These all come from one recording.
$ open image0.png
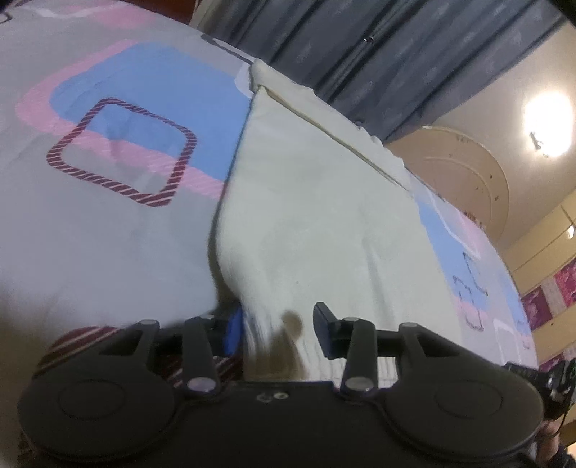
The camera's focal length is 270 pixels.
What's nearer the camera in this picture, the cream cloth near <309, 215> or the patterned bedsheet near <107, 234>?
patterned bedsheet

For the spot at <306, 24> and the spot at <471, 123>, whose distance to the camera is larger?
spot at <471, 123>

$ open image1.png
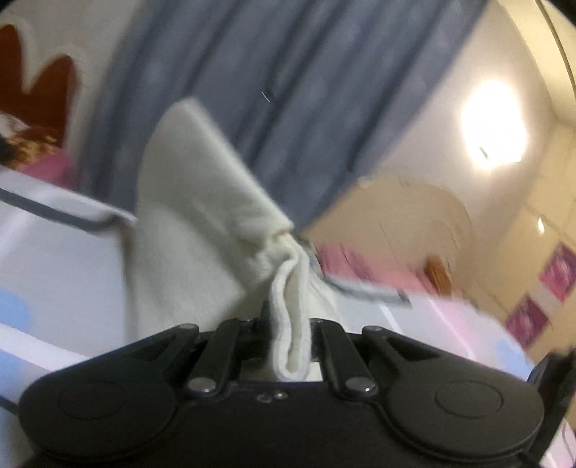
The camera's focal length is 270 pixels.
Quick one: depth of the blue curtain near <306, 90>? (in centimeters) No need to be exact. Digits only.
100

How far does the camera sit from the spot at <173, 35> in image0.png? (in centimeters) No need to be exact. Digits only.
34

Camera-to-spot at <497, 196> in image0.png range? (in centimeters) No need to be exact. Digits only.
167

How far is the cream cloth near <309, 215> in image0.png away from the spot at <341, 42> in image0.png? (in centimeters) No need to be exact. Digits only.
131

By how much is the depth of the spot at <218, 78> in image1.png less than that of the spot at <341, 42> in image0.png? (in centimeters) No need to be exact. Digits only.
15

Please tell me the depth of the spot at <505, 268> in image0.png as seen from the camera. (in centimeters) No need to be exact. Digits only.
86

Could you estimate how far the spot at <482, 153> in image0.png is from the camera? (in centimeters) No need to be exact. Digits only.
143

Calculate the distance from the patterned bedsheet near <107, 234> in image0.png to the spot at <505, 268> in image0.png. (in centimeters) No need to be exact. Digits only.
130

